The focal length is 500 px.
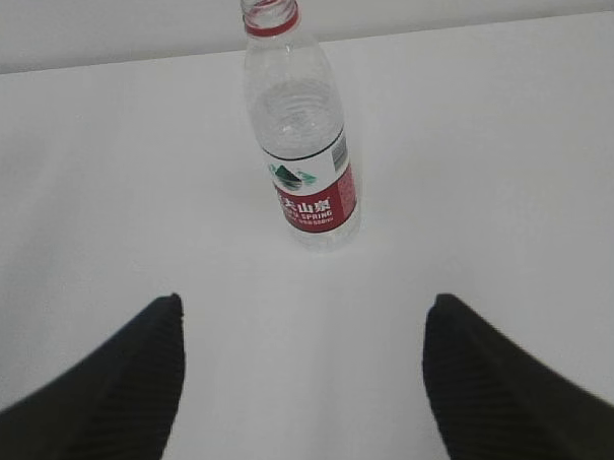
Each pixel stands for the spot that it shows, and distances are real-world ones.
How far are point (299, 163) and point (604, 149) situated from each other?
27.1cm

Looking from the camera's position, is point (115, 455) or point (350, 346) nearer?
point (115, 455)

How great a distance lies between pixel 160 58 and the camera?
0.60m

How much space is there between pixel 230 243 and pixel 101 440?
1.156ft

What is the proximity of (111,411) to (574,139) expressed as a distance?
443 millimetres

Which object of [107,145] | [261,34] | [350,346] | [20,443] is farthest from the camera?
[107,145]

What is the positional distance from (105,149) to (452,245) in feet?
1.18

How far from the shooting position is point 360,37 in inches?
22.76

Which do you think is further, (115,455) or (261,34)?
(261,34)

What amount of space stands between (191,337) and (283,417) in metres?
0.10

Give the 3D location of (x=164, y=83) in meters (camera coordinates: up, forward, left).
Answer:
(0.166, 0.560, 0.161)

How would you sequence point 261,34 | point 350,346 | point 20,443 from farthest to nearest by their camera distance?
1. point 350,346
2. point 261,34
3. point 20,443

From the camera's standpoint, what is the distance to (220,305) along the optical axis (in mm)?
395

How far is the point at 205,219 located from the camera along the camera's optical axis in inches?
17.48

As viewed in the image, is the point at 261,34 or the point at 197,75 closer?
the point at 261,34

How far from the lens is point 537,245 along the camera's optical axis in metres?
0.38

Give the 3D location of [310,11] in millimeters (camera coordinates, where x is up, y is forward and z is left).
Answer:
(247, 558, -3)

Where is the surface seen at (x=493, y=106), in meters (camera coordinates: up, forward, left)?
(0.115, 0.461, -0.173)

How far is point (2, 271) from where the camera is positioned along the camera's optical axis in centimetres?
45.0

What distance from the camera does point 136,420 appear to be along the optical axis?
8.8 centimetres

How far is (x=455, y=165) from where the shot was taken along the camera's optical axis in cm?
43.2

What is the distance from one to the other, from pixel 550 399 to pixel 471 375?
0.02 m

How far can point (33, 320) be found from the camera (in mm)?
415
